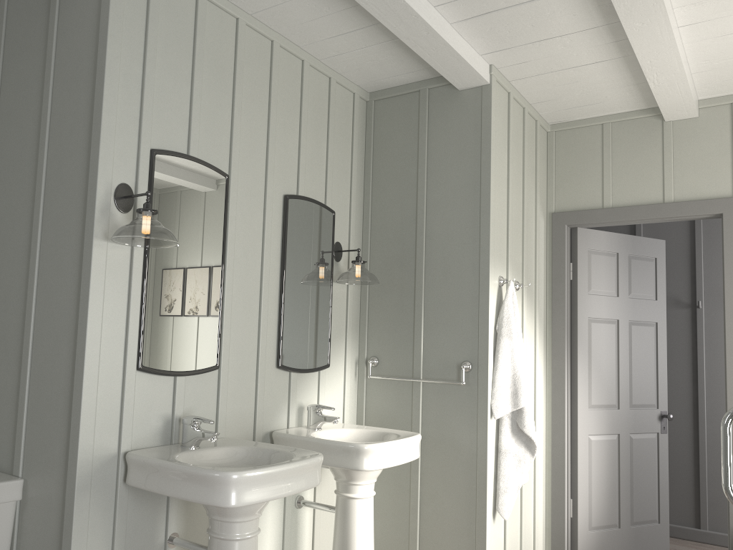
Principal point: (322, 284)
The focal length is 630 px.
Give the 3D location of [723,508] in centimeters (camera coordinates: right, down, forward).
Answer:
(283, 158, 446)

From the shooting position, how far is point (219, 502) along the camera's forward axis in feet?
6.46

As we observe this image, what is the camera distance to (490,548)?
3109mm

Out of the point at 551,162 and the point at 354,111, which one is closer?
the point at 354,111

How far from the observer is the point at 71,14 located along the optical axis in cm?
242

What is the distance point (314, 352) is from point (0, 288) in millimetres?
1459

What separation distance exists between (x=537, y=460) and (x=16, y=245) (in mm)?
3028

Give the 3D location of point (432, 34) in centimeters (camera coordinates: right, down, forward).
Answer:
(49, -111, 280)

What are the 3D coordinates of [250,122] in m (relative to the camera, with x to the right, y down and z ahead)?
(-0.33, -0.74, 2.88)

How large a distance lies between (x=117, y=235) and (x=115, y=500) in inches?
37.0

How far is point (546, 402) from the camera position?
396cm

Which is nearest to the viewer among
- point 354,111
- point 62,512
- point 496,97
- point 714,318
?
point 62,512

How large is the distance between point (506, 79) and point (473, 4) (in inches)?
32.2

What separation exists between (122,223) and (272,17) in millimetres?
1265

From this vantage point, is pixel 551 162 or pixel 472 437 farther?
pixel 551 162

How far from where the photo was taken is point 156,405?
2.40 m

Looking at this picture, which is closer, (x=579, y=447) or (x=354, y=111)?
(x=354, y=111)

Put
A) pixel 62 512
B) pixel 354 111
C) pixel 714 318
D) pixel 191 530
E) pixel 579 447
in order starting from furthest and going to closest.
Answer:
pixel 714 318 > pixel 579 447 > pixel 354 111 > pixel 191 530 > pixel 62 512

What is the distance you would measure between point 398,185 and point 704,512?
3.31 m

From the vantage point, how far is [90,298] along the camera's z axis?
7.11 ft

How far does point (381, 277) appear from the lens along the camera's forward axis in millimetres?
3558

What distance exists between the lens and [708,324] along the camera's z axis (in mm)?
4625

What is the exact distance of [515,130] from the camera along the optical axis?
359cm
